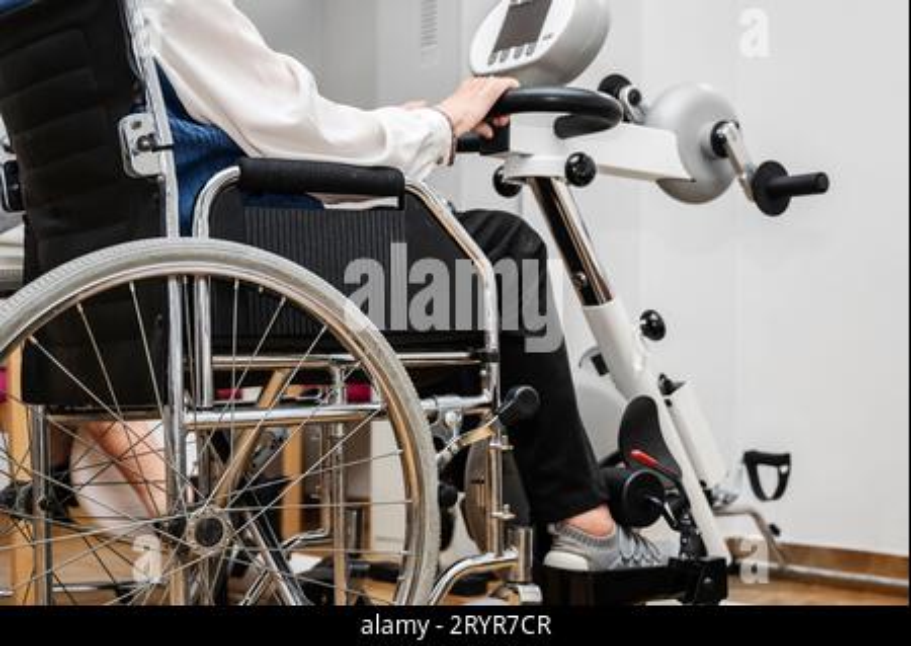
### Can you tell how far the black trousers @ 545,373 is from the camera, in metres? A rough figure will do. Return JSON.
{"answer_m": 2.59}

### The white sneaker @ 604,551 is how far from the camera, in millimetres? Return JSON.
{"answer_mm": 2655}

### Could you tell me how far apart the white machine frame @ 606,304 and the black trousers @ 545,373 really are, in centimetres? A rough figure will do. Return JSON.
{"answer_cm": 31}

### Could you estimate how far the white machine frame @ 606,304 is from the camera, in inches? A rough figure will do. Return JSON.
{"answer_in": 113}

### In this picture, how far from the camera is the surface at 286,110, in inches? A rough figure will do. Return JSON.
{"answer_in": 89}

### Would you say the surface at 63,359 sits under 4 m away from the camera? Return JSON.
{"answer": true}

